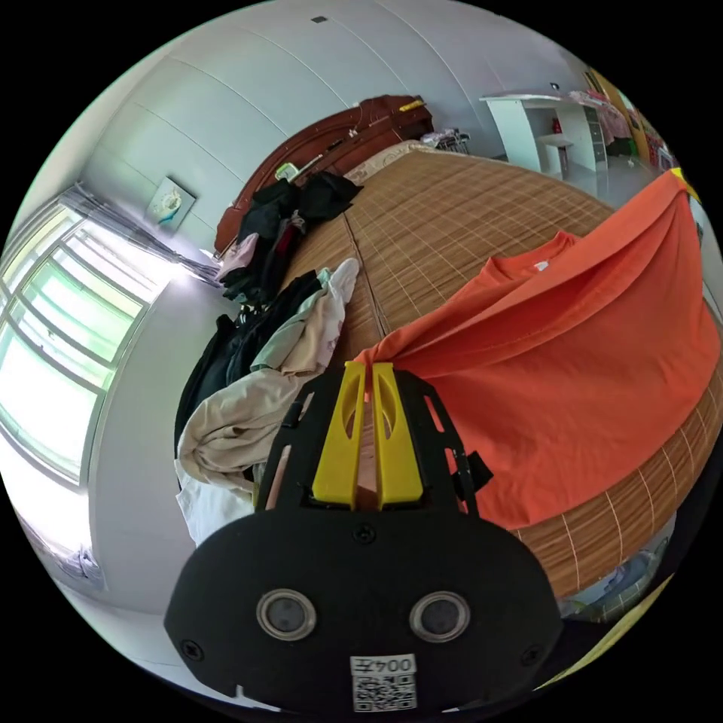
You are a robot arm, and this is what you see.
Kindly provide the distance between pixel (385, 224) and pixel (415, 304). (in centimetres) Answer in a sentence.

The distance separating pixel (385, 224) and pixel (415, 304) is roughly 61.5 cm.

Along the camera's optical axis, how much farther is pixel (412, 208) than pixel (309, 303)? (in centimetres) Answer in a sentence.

From the viewpoint, pixel (412, 208) is farther than pixel (309, 303) by approximately 15.0 cm.

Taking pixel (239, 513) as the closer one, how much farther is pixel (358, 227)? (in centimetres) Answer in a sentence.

Seen from the camera, pixel (358, 227) lies further off than pixel (239, 513) by about 58.7 cm.

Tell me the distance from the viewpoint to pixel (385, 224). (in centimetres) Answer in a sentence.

The depth at pixel (385, 224) is 92.0 cm.

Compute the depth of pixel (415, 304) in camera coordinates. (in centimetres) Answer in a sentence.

Pixel (415, 304) appears at a camera distance of 61.4 cm.

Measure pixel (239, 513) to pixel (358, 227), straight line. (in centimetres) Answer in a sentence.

Going straight from pixel (239, 513) to pixel (358, 227) covers 139.8 cm.

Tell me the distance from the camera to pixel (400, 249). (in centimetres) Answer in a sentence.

In this image, the depth of pixel (400, 249) is roughly 76.3 cm.

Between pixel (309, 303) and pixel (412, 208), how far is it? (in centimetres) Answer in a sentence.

From pixel (412, 208) to pixel (309, 303) it is 71.7 cm.

